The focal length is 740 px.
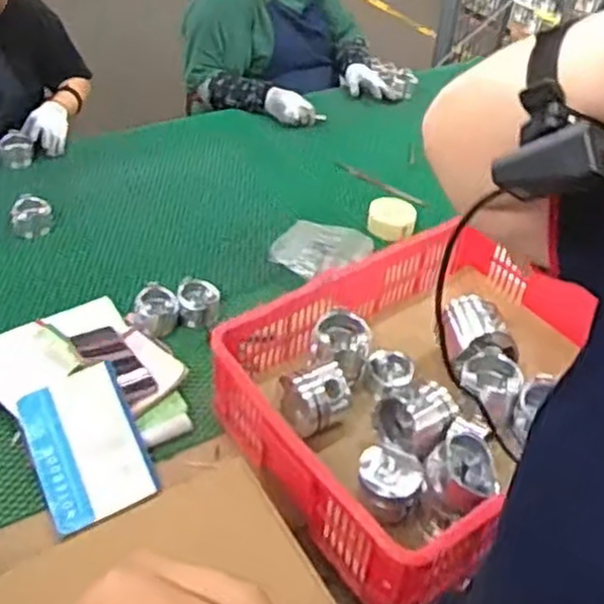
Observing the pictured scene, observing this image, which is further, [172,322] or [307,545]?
[172,322]

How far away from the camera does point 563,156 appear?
1.315 feet

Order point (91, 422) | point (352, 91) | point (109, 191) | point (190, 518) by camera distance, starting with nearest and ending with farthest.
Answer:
point (190, 518)
point (91, 422)
point (109, 191)
point (352, 91)

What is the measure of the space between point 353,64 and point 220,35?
0.38 m

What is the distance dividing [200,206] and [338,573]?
2.693ft

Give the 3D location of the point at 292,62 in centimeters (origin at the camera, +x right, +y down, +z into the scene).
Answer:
(-2.6, -67.3, 201.5)

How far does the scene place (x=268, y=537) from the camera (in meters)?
0.96

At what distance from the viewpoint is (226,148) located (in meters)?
1.70

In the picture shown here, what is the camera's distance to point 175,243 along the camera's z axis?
57.45 inches

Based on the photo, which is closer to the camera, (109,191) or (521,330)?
(521,330)

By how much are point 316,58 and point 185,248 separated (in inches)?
34.07

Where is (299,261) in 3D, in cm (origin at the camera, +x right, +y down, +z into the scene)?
(-0.5, -7.8, 138.4)

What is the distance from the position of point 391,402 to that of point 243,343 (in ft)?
0.76

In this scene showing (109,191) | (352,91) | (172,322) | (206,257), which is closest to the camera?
(172,322)

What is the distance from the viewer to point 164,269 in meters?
1.40

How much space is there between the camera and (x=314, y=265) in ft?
4.52

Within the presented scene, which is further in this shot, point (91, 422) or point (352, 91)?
point (352, 91)

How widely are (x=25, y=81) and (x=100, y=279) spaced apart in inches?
25.03

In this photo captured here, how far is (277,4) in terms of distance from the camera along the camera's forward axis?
1929 millimetres

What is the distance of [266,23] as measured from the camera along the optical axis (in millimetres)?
1932

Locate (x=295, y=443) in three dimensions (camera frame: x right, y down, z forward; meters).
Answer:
(-0.008, 0.172, 0.976)

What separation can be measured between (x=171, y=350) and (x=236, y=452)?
0.21m

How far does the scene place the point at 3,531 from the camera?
0.99 metres
